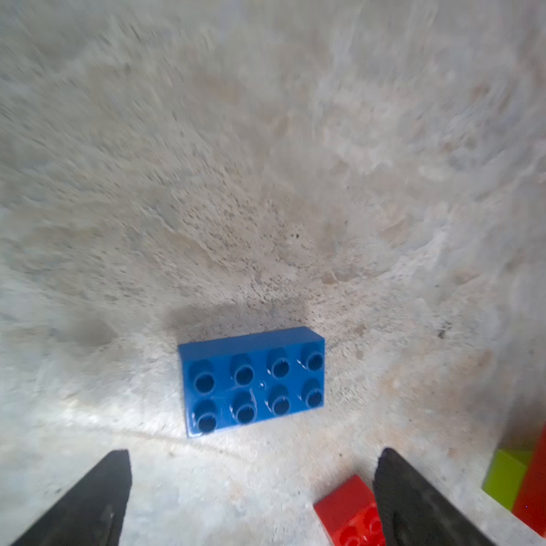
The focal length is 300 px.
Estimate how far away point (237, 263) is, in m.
0.129
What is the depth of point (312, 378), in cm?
13.0
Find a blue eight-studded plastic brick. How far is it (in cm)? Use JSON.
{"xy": [254, 382], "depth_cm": 12.0}
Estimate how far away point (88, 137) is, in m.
0.105
